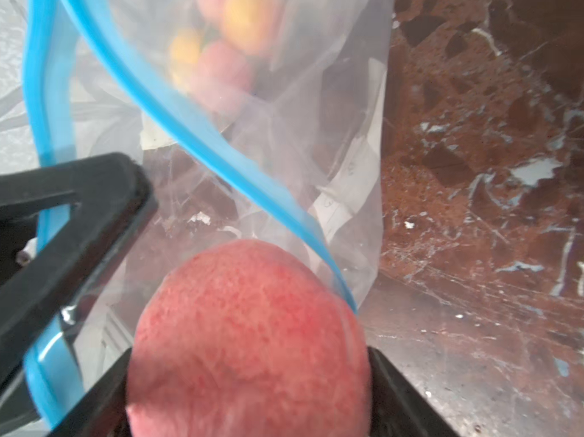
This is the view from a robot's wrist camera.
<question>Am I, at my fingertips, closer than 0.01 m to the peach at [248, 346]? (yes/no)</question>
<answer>No</answer>
